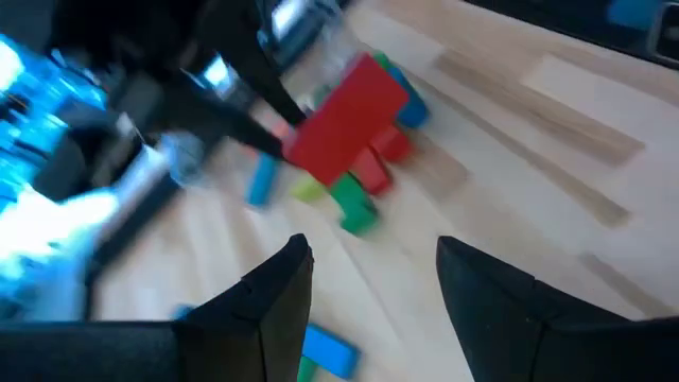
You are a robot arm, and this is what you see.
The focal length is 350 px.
Input: To bring the green block @ column 308, row 190 within the gripper's grasp, should the gripper travel toward the camera image's left side?
Output: yes
Input: If a function returns true when its first argument is nearer the camera, does `check(the red block @ column 362, row 106, the green block @ column 308, row 190)` return true?
Output: yes
Input: If someone wrongly assumed the green block @ column 308, row 190 and the red block @ column 362, row 106 were equally far from the camera, would they underestimate or overestimate how big the red block @ column 362, row 106 is compared with the green block @ column 308, row 190?
Output: overestimate
